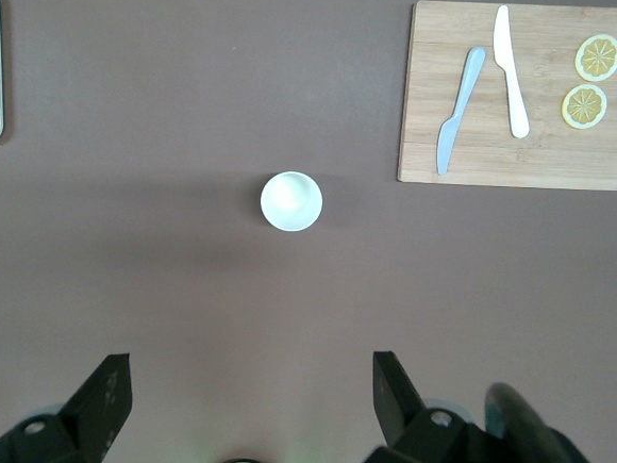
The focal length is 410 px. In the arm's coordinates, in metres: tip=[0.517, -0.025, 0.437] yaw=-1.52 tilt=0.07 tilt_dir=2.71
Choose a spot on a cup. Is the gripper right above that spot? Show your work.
Cup: at (292, 196)
Where the gripper would land: (278, 197)
Gap right in the image ≈ 0.019 m
Gap up in the image ≈ 0.002 m
Image right, in the arm's axes = (cos(yaw), sin(yaw)) = (cos(-1.52), sin(-1.52)) = (0.051, -0.999)
Image up, in the arm's axes = (-sin(yaw), cos(yaw)) = (0.999, 0.051)
Move = gap right · image right + gap up · image up = 0.019 · (0.051, -0.999) + 0.002 · (0.999, 0.051) = (0.003, -0.019) m
Target = tip + move = (0.517, -0.025) + (0.003, -0.019) = (0.520, -0.044) m
Distance to move = √(0.003² + (-0.019)²) = 0.019 m
Lined up (within 0.02 m)? 0.019 < 0.02, so yes
